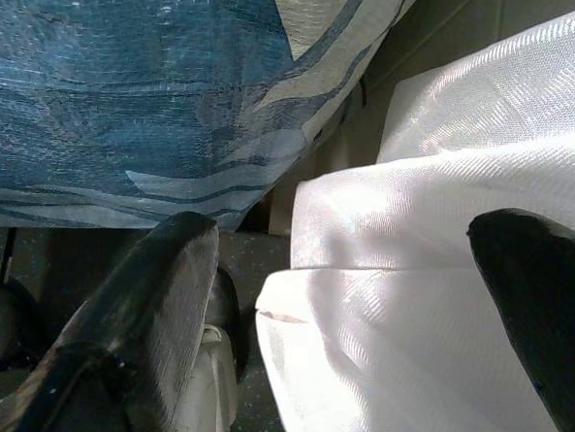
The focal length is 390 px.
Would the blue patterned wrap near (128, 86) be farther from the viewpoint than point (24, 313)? no
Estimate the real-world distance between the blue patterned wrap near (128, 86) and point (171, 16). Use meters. 0.034
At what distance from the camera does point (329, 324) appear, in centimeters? 24.7
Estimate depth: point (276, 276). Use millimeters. 315
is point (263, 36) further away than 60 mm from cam yes
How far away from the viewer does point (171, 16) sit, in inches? 4.6
